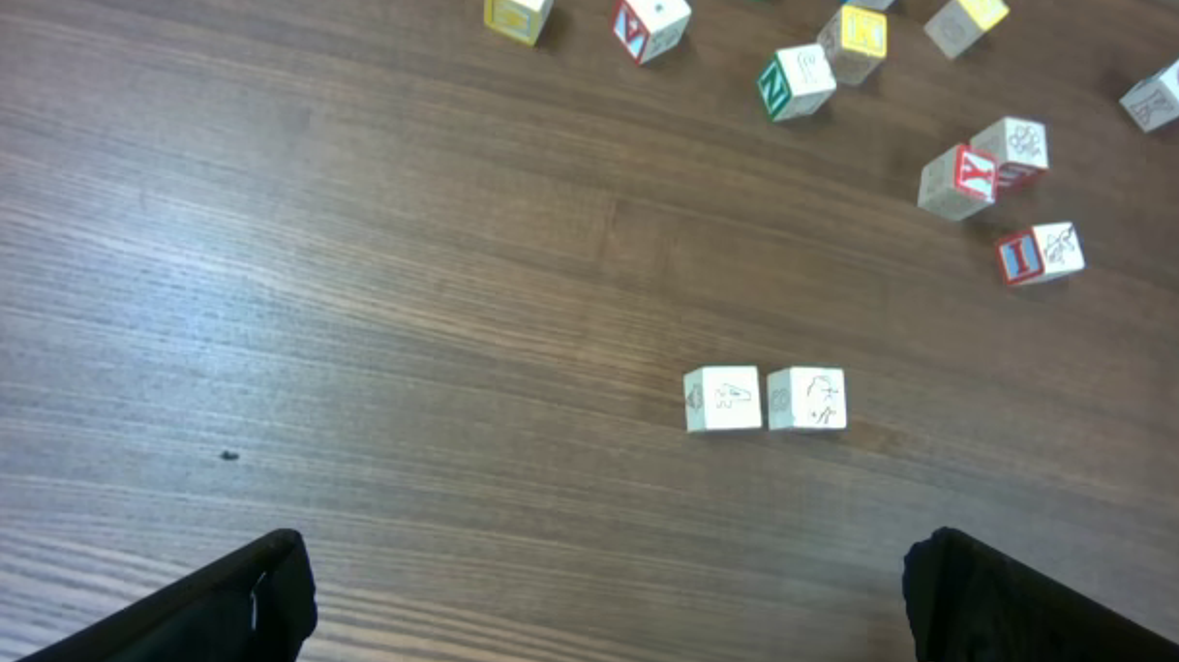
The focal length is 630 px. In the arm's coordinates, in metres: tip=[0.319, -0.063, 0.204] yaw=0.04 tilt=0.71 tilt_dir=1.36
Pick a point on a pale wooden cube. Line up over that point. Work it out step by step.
Pale wooden cube: pixel (961, 175)
Spot straight below the gripper: (520, 510)
Gap right in the picture ≈ 0.244 m
Gap up in the picture ≈ 0.189 m
Picture right, in the arm's axes = (cos(yaw), sin(yaw)) = (cos(0.04), sin(0.04)) = (0.999, 0.040)
Picture up, in the arm's axes = (-sin(yaw), cos(yaw)) = (-0.040, 0.999)
Move = gap right × picture right + gap up × picture up = 0.244 × (0.999, 0.040) + 0.189 × (-0.040, 0.999) = (0.236, 0.199) m
Goal = tip + move = (0.319, -0.063) + (0.236, 0.199) = (0.555, 0.136) m
Distance to move = √(0.236² + 0.199²) = 0.309 m
Lined up before the move (within 0.02 m)? 0.309 ≥ 0.02, so no
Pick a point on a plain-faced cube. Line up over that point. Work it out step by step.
Plain-faced cube: pixel (806, 395)
Spot straight below the gripper: (520, 510)
Gap right in the picture ≈ 0.136 m
Gap up in the picture ≈ 0.057 m
Picture right, in the arm's axes = (cos(yaw), sin(yaw)) = (cos(0.04), sin(0.04)) = (0.999, 0.040)
Picture up, in the arm's axes = (-sin(yaw), cos(yaw)) = (-0.040, 0.999)
Move = gap right × picture right + gap up × picture up = 0.136 × (0.999, 0.040) + 0.057 × (-0.040, 0.999) = (0.134, 0.062) m
Goal = tip + move = (0.319, -0.063) + (0.134, 0.062) = (0.453, -0.001) m
Distance to move = √(0.134² + 0.062²) = 0.148 m
Lined up before the move (within 0.02 m)? 0.148 ≥ 0.02, so no
